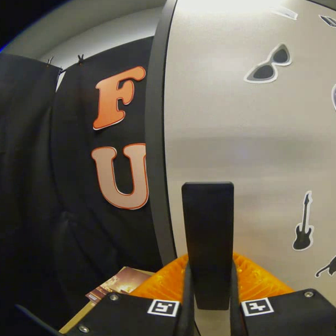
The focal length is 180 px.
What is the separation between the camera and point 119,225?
0.627 m

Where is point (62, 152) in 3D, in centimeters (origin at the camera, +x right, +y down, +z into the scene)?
(-47.5, -8.4, 70.1)

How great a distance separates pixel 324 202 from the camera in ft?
0.387

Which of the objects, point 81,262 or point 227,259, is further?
point 81,262

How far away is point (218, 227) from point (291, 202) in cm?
8.2

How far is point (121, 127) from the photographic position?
60.3cm

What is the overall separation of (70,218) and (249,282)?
31.36 inches

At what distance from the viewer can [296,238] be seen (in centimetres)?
12.8

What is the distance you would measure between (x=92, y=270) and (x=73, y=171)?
1.610 feet

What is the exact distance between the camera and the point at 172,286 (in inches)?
3.40

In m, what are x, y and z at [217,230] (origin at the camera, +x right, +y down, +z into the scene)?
(0.030, 0.045, 0.104)

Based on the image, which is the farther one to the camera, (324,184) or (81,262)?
(81,262)

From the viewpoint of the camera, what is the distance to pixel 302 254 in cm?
12.6

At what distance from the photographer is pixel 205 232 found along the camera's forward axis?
0.349ft

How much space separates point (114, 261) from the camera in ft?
2.059

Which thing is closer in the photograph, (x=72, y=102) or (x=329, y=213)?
(x=329, y=213)
